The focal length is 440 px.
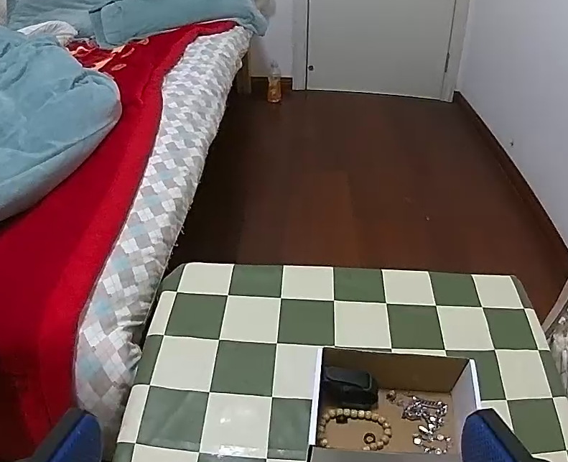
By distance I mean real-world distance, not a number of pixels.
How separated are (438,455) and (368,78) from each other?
229.7 centimetres

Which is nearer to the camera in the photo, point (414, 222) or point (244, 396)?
point (244, 396)

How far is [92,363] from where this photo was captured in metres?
0.515

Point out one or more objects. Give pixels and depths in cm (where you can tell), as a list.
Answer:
- wooden bead bracelet [353, 426]
- bed [3, 198]: 63.0 cm
- shallow cardboard box [468, 382]: 44.3 cm

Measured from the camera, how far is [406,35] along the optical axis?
7.155ft

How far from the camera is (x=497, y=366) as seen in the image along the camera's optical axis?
52.3 centimetres

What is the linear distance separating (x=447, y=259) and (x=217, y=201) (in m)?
0.819

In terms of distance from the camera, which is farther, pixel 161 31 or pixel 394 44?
pixel 394 44

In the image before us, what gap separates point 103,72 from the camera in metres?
1.404

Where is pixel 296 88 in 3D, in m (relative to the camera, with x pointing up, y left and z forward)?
(0.814, -0.070, 2.415)

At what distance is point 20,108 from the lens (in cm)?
78.6

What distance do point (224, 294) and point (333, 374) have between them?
224 millimetres

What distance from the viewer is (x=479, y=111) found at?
2.091m

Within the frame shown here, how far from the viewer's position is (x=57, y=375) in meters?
0.499

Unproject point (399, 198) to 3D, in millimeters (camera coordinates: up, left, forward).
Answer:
(126, -430, 1606)

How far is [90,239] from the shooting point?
2.113 ft

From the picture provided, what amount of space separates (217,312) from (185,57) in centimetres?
111.7

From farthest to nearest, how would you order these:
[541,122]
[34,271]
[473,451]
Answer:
[541,122]
[34,271]
[473,451]
